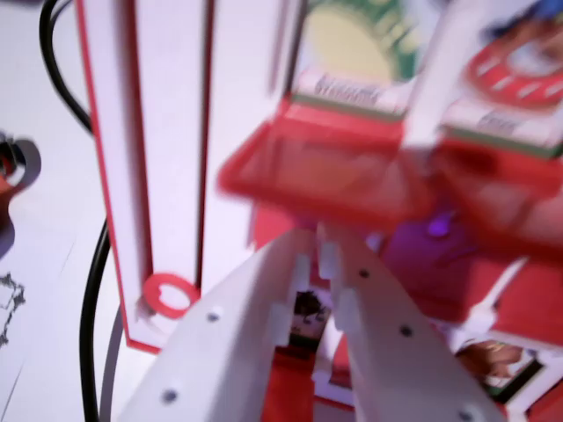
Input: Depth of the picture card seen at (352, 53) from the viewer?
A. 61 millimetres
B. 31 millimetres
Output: A
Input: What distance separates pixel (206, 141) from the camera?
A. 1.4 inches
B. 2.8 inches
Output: B
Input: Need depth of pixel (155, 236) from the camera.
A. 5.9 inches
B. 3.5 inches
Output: B
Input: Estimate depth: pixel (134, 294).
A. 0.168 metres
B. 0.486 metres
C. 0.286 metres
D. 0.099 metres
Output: D
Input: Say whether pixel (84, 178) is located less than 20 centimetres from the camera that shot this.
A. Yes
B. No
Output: A
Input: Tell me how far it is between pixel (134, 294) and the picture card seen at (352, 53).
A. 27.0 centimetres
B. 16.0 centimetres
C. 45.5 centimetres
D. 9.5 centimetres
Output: D
